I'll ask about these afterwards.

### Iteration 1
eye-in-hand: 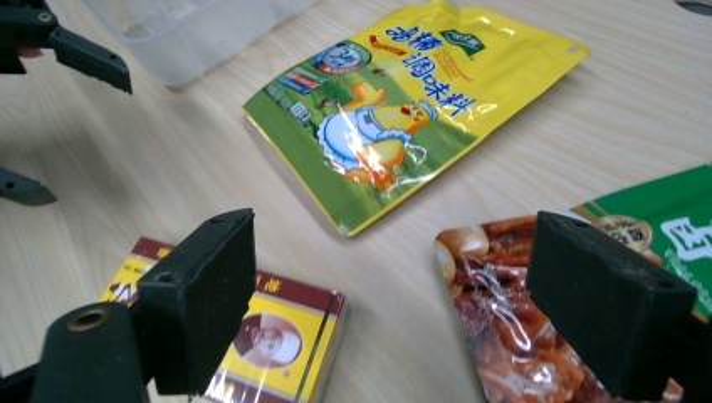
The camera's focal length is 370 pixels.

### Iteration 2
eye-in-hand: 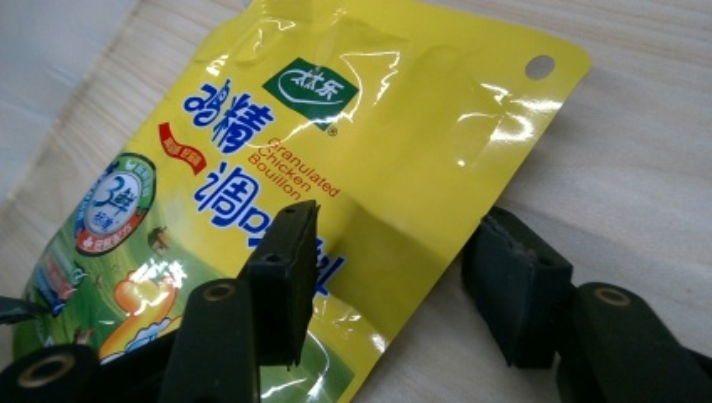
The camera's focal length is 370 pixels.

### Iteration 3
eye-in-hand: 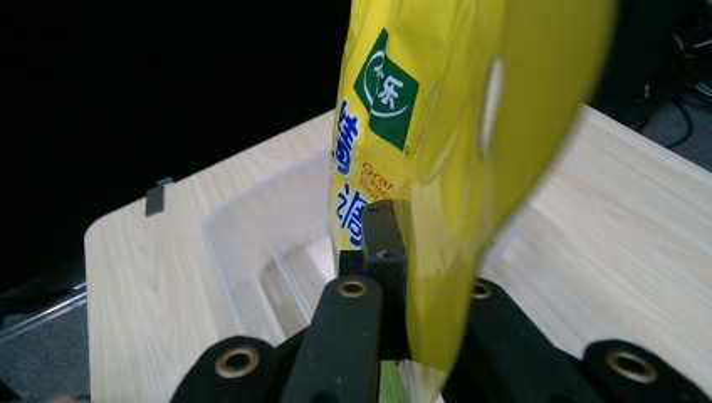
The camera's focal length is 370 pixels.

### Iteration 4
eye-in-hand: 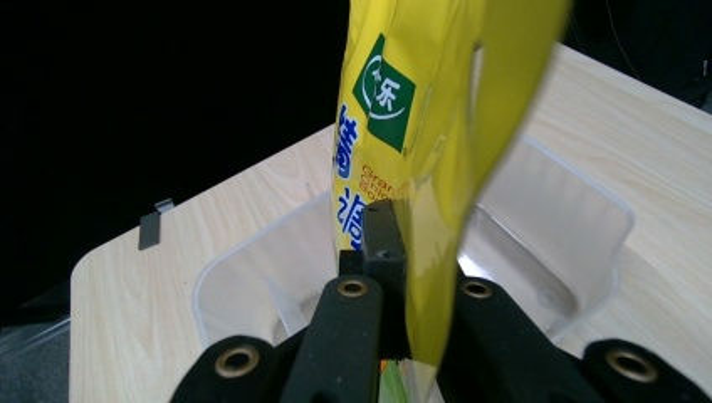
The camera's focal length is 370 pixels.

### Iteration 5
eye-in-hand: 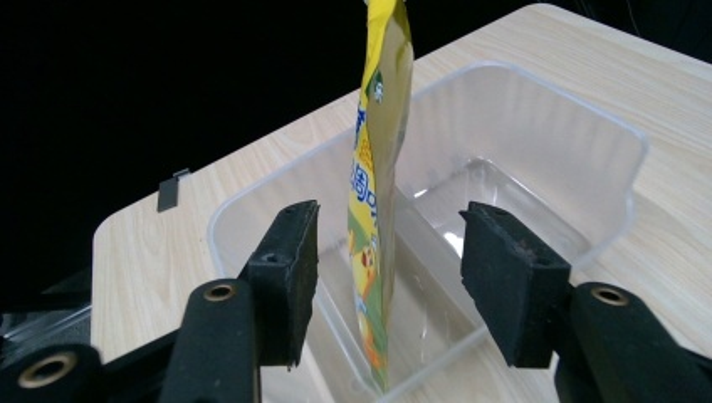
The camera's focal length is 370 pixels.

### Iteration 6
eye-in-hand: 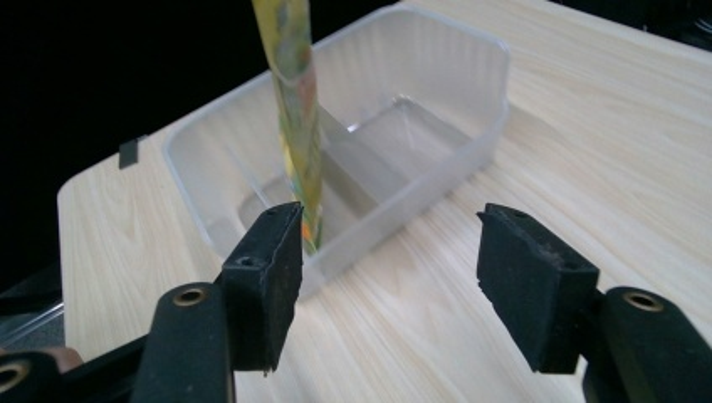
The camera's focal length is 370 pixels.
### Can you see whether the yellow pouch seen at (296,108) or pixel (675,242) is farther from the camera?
pixel (675,242)

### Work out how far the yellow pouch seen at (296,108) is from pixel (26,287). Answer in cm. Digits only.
129.3

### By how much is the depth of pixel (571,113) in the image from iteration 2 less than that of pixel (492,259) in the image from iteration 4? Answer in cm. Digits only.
18.3

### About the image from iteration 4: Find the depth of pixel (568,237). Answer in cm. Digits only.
25.0

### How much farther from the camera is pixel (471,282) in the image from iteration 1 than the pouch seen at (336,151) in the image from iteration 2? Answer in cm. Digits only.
6.0

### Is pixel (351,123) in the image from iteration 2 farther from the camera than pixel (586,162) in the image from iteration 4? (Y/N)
N.

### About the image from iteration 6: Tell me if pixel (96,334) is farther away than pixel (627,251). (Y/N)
Y.

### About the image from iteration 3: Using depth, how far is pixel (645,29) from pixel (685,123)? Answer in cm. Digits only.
48.7

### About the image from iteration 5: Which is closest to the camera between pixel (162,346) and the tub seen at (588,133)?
pixel (162,346)

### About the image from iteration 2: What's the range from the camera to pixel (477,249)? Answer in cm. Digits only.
8.5

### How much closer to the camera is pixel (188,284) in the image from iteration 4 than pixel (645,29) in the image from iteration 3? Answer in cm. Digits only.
72.1

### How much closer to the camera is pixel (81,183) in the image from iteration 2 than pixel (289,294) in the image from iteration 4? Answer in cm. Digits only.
10.3

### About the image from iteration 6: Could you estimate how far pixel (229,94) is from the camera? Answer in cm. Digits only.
28.7

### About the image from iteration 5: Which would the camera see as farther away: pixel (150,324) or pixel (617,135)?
pixel (150,324)

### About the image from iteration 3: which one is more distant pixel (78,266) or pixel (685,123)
pixel (685,123)

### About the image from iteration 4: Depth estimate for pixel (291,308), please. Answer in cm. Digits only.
29.6

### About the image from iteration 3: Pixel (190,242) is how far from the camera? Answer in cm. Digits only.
39.8

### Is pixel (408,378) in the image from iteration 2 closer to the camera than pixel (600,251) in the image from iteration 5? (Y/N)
Y.

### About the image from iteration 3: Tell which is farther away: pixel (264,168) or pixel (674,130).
pixel (674,130)

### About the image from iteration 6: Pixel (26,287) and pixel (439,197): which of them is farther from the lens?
pixel (26,287)

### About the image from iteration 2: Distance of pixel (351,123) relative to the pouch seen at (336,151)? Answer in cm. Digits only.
1.1

